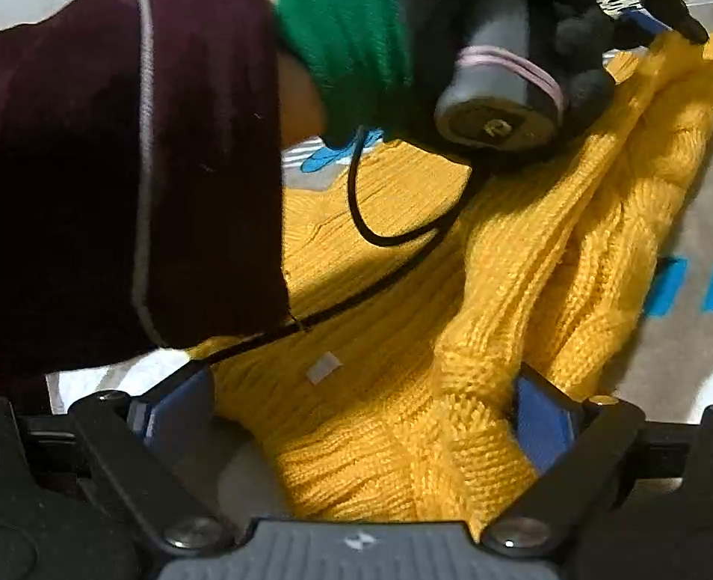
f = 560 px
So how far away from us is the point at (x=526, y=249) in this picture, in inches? It's roughly 6.4 in from the lens.
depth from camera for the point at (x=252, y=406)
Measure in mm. That's 192 mm.
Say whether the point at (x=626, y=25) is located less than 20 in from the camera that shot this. yes
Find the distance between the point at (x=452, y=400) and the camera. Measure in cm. 13.8 cm.
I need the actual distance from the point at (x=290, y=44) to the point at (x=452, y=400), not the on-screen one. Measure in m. About 0.115 m, straight-line.
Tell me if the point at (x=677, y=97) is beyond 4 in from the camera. yes
